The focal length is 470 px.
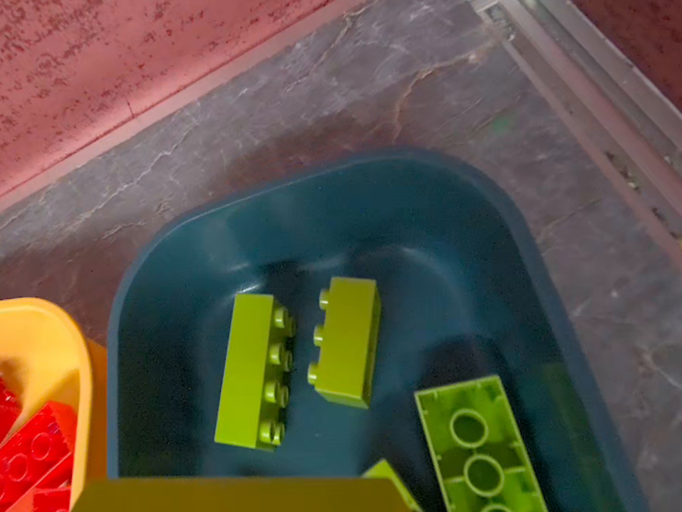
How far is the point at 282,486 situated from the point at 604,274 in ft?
0.63

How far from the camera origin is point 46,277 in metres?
0.28

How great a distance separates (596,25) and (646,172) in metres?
0.12

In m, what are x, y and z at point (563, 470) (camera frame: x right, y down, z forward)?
(0.071, 0.068, 0.176)

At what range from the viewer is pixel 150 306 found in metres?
0.20

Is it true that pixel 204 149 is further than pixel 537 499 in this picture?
Yes

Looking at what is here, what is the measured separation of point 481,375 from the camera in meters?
0.22

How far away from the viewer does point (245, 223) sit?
20.8cm

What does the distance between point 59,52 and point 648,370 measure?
347 millimetres

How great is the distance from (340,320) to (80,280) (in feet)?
0.59

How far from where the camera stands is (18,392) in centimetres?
24.3

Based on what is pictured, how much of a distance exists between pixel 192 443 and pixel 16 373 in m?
0.13

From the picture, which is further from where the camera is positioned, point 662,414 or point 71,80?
point 71,80

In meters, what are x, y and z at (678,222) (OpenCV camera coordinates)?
(0.150, -0.013, 0.262)

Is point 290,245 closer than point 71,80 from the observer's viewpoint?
Yes

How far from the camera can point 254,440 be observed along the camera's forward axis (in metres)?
0.19

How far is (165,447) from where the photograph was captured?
7.61 inches

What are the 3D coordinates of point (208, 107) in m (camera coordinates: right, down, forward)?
(-0.091, -0.094, 0.308)

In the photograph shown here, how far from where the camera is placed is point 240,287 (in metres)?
0.24

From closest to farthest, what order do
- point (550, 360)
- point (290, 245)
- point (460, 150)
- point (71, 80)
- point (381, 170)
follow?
point (550, 360) → point (381, 170) → point (290, 245) → point (460, 150) → point (71, 80)

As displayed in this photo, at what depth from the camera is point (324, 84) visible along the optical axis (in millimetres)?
298

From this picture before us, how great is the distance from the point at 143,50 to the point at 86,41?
3.9cm

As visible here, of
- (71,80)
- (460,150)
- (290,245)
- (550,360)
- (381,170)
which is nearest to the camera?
(550,360)
